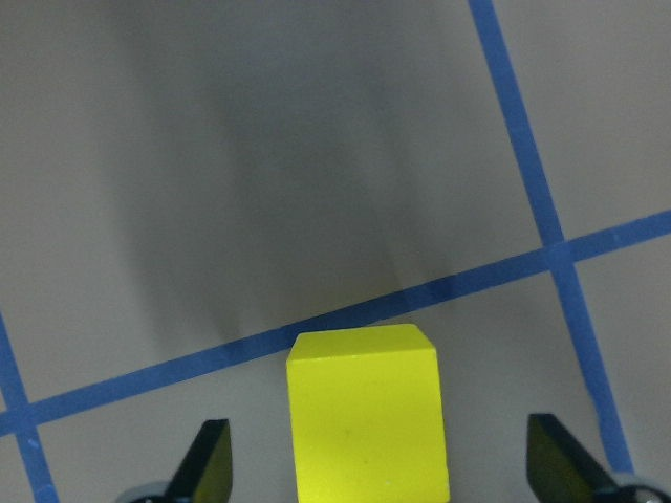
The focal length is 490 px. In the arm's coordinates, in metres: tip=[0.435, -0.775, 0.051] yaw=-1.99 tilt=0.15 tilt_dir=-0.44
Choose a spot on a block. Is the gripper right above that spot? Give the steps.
Block: at (364, 385)
Where the gripper would land: (376, 427)
Error right in the picture: about -0.003 m
Error up in the picture: about 0.015 m
Picture right, in the arm's axes = (cos(yaw), sin(yaw)) = (cos(-1.99), sin(-1.99)) = (-0.407, -0.913)
Picture up, in the arm's axes = (-sin(yaw), cos(yaw)) = (0.913, -0.407)
Move = error right * picture right + error up * picture up = -0.003 * (-0.407, -0.913) + 0.015 * (0.913, -0.407) = (0.015, -0.003) m
Target = tip + move = (0.435, -0.775) + (0.015, -0.003) = (0.450, -0.778) m
Length of the move = sqrt(0.015^2 + (-0.003)^2) = 0.015 m
Lined up (within 0.02 m)? 0.015 < 0.02, so yes
